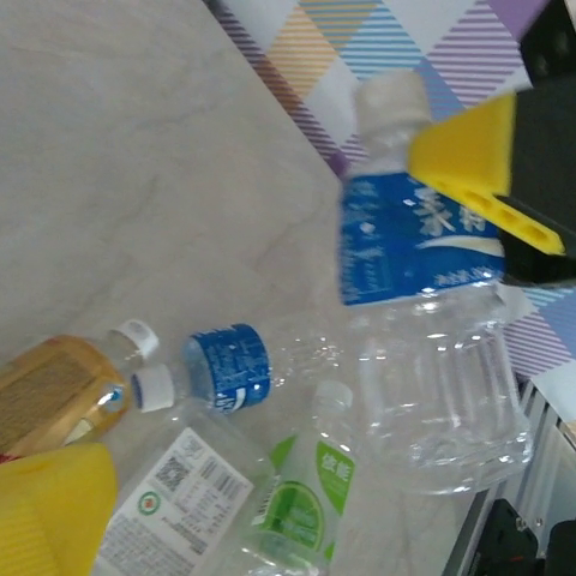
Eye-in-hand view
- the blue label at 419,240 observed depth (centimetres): 17.2
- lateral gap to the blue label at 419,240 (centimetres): right 2.6
